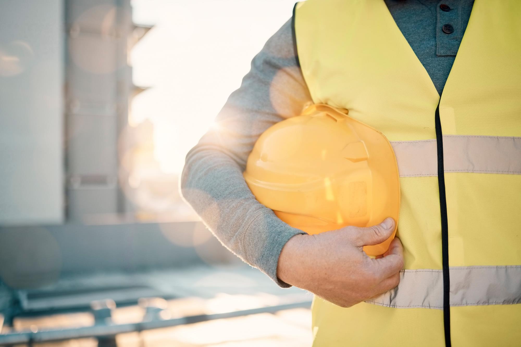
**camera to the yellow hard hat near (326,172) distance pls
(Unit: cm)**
69.3

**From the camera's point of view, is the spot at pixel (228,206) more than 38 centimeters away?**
Yes.

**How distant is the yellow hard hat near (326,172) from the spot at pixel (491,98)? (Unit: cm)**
20.6

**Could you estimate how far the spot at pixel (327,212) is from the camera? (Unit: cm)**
69.5

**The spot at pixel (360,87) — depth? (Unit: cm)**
71.7

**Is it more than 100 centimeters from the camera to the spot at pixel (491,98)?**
No.

